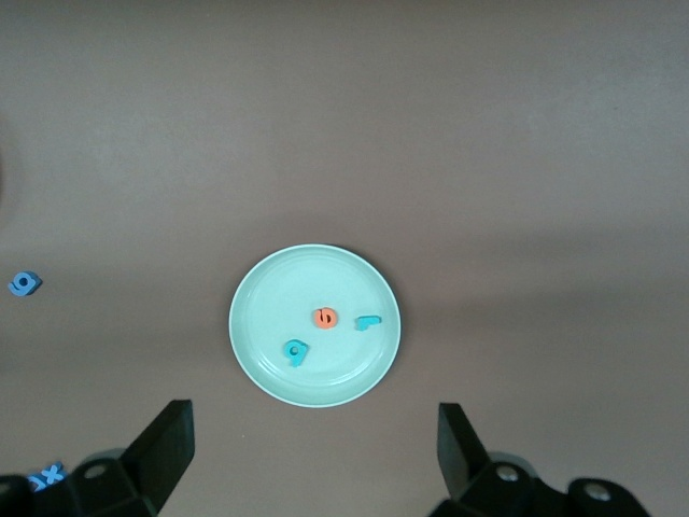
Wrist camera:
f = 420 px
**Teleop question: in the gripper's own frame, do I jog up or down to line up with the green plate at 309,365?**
Down

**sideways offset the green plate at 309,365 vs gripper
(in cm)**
Left 3.2 cm

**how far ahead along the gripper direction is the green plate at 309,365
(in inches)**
Approximately 13.3 in

